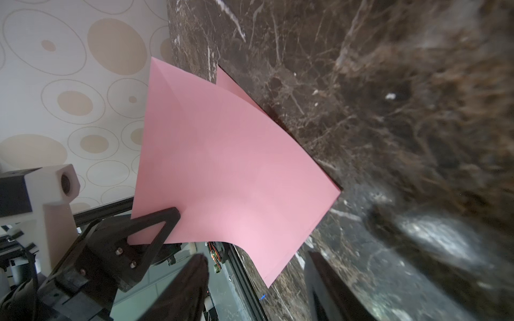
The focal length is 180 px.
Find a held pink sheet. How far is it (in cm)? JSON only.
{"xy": [222, 166], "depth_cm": 18.5}
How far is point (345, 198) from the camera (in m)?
0.105
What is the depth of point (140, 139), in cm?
53.9
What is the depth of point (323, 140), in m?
0.109
